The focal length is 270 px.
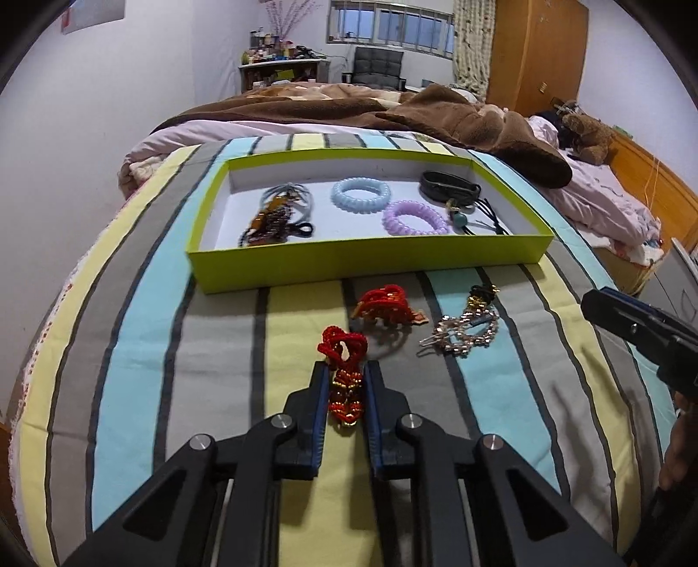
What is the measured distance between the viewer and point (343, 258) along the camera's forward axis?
0.151 metres

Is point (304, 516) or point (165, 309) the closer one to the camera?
point (304, 516)

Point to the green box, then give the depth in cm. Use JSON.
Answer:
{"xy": [371, 262], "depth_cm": 15.9}

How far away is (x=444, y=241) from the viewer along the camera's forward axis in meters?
0.155

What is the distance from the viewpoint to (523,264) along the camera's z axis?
19.5 cm

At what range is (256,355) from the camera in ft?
0.426

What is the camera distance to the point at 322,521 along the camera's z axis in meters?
0.082

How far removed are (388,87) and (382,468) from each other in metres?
2.548

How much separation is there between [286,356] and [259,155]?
0.658ft

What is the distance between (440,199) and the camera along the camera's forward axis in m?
0.236

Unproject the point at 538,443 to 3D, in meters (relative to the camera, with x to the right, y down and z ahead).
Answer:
(0.104, 0.077, 0.100)

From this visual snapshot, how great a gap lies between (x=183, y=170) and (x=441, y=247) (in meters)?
0.328

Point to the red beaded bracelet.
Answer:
(345, 380)

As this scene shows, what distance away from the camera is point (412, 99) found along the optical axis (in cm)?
62.3

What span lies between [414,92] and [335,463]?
249.3cm

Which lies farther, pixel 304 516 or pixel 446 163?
pixel 446 163

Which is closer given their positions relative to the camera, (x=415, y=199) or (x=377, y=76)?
(x=415, y=199)

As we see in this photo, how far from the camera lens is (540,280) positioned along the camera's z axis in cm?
18.4

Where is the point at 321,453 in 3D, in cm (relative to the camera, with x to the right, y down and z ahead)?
(-0.7, 4.9, 7.6)
